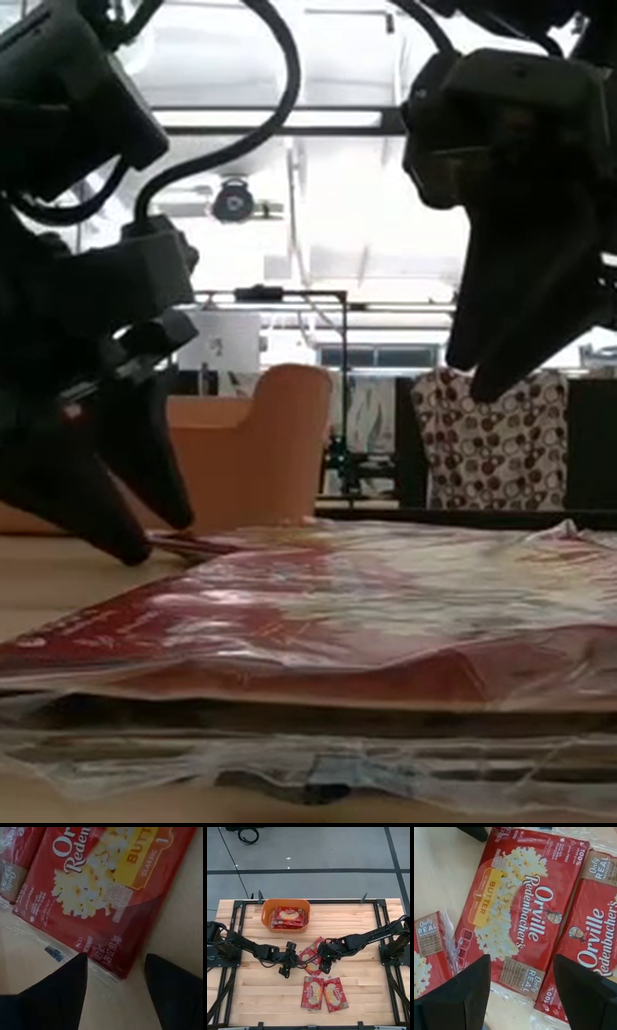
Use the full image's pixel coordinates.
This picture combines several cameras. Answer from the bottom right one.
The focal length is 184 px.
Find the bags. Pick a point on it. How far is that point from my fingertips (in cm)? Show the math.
Where the fingertips would meet: at (524, 961), depth: about 10.9 cm
Bags: at (514, 911), depth: about 18.6 cm
Forward = object depth - fingertip depth = 18.6 - 10.9 = 7.7 cm
Right of the fingertips: about -0.3 cm
Down from the fingertips: about -3.7 cm
Straight-line distance = sqrt(forward^2 + right^2 + down^2) = sqrt(7.7^2 + (-0.3)^2 + (-3.7)^2) = 8.5 cm
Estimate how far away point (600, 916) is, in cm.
16.7
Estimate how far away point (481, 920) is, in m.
0.194
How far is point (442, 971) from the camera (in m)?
0.194
